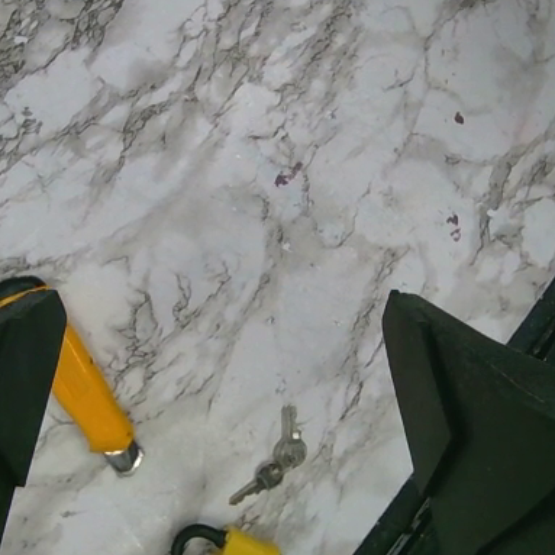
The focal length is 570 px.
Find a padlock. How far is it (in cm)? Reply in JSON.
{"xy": [241, 554], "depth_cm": 34.5}
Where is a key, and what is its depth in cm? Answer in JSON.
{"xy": [270, 474], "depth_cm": 37.7}
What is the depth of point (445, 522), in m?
0.11
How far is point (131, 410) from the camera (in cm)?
36.3
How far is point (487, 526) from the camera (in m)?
0.09
